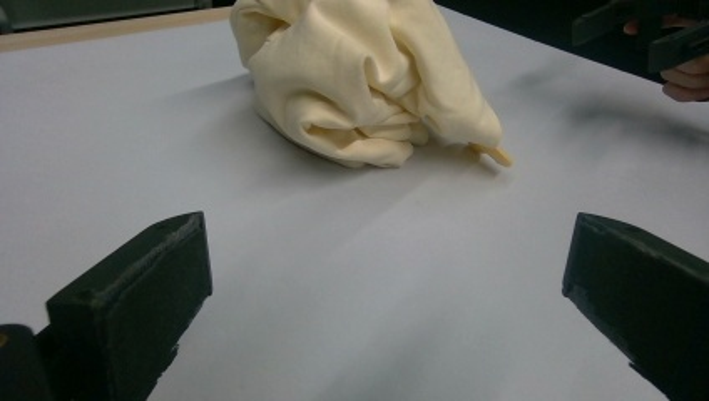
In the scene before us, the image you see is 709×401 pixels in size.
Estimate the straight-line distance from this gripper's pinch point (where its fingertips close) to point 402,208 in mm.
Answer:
122

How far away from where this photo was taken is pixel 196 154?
9.46 inches

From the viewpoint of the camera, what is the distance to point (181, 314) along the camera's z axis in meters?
0.07

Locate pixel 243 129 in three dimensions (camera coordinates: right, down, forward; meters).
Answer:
(-0.082, -0.053, 0.269)

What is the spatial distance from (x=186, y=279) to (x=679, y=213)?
1.133 ft

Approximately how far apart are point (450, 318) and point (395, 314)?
2.8cm

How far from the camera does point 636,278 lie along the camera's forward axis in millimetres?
70

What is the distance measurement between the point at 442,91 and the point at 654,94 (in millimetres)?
395

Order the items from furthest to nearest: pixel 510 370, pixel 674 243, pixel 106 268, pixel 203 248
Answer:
pixel 674 243 > pixel 510 370 > pixel 203 248 > pixel 106 268

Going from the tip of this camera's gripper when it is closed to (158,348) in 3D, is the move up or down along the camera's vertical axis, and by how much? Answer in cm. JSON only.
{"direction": "down", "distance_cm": 2.0}

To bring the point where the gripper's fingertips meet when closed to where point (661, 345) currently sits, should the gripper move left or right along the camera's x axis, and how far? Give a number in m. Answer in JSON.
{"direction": "right", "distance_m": 0.047}

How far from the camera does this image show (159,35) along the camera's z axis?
0.36m

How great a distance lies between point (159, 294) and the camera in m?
0.07

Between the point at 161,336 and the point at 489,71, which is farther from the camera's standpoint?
the point at 489,71

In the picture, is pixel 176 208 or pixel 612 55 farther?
pixel 612 55

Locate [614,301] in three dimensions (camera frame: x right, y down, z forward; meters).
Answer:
(0.054, 0.021, 0.075)

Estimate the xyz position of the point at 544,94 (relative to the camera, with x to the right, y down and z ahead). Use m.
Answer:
(0.210, -0.118, 0.399)

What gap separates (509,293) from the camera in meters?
0.20

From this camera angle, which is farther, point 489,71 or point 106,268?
point 489,71

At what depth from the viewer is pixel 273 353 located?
0.16m

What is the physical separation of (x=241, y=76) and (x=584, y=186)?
0.30 metres

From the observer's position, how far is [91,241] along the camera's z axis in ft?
0.59

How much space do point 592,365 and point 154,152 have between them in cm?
27.6

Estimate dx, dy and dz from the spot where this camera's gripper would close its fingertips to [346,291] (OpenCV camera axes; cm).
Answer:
(-1.3, 3.8, 7.0)

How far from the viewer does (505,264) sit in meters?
0.21

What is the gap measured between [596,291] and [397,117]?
179mm

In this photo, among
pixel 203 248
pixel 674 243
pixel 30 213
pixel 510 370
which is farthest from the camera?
pixel 674 243
